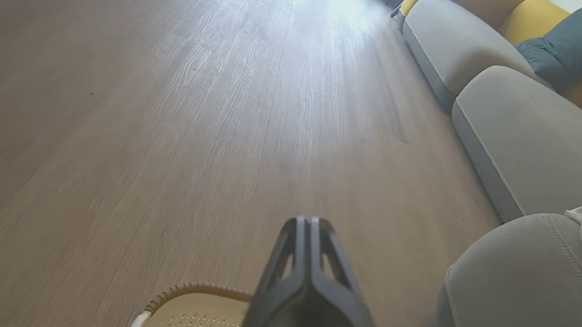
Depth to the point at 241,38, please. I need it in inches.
53.8

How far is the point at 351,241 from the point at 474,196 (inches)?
25.9

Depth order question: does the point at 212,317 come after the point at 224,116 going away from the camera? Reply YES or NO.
NO.

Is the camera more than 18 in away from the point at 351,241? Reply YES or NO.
YES.

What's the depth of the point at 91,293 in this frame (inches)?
20.8

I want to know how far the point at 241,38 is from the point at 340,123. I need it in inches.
18.3

